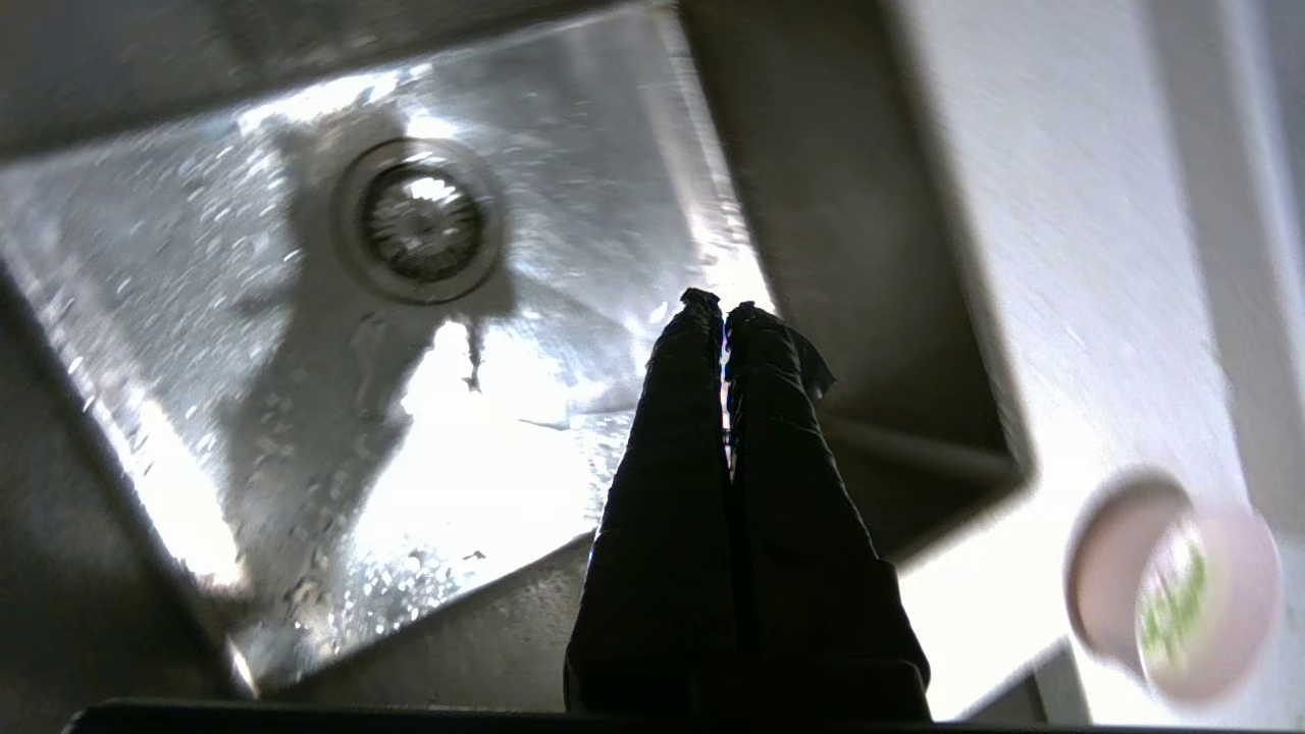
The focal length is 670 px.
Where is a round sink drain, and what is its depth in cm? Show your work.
Pixel: (414, 202)
Edges: (419, 140), (419, 302)
Span in pixels = 302 - 140 = 162 px
Actual span ≈ 11.6 cm
Depth = focal length × actual span / span in pixels = 670 × 11.6 / 162 = 48.0 cm
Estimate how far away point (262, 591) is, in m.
0.460
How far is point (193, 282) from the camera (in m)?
0.431
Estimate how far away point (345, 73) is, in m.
0.449
